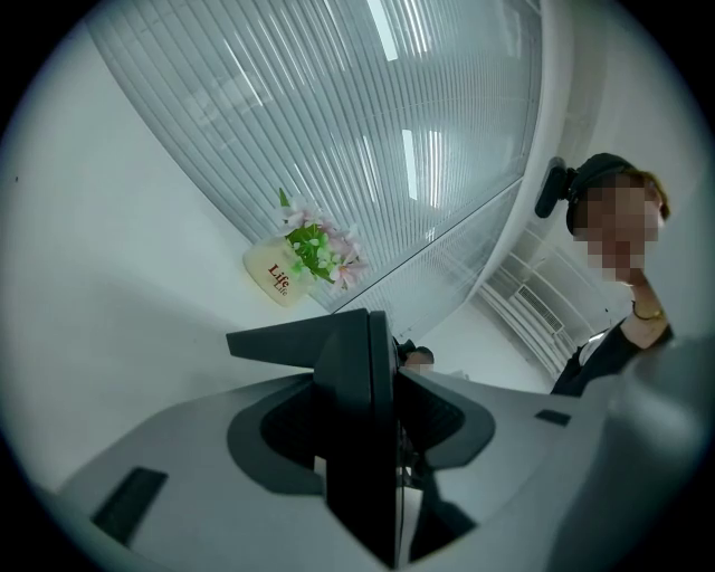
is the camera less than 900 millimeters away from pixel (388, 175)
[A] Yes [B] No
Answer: [A] Yes
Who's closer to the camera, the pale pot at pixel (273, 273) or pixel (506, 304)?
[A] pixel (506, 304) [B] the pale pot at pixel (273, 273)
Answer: [B] the pale pot at pixel (273, 273)
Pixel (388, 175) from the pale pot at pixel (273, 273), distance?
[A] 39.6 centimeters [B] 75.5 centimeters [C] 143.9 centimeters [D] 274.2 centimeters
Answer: [A] 39.6 centimeters
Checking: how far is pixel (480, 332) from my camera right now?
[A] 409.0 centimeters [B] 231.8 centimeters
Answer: [B] 231.8 centimeters
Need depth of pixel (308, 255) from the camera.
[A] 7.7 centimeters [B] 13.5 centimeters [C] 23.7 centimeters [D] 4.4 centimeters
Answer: [C] 23.7 centimeters
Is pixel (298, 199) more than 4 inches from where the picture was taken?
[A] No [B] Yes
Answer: [B] Yes
